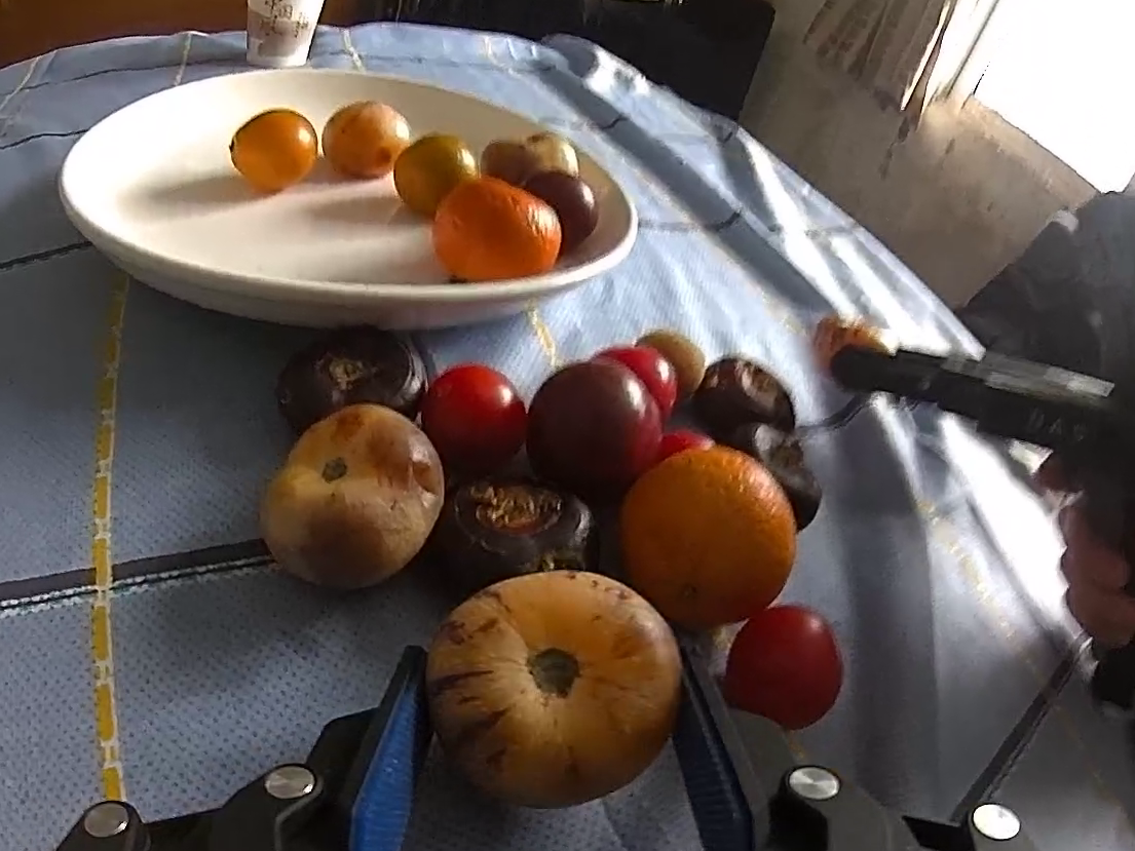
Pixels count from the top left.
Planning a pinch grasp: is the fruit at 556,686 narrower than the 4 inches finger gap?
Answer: Yes.
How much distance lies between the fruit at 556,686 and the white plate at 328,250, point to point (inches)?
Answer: 7.8 inches.
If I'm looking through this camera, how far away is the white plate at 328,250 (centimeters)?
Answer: 22.4 centimeters.
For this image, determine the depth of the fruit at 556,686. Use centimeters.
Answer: 10.8 centimeters.
